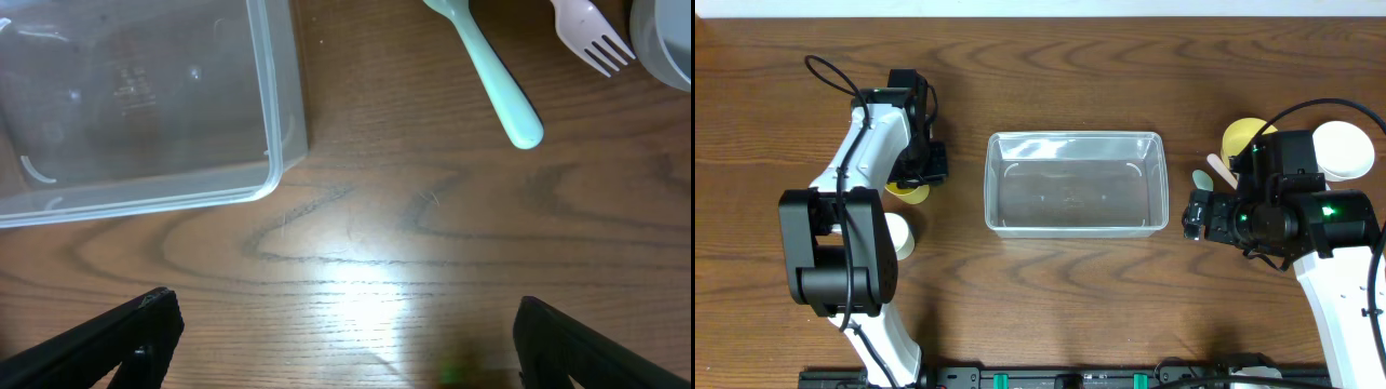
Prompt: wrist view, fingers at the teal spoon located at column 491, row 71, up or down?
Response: up

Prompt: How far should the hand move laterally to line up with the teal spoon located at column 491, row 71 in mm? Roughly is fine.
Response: right 101 millimeters

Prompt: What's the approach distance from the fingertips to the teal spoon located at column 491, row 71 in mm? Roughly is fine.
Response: 181 millimeters

